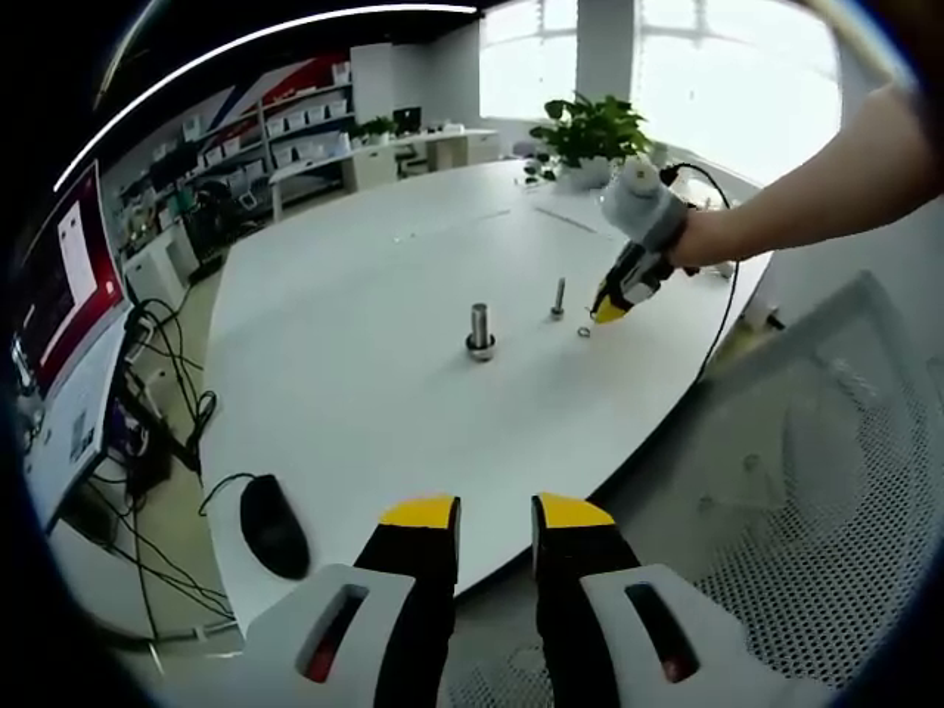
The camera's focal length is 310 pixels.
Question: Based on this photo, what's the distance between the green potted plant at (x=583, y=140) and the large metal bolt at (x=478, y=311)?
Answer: 850 mm.

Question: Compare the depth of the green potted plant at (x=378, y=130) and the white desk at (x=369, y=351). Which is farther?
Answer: The green potted plant.

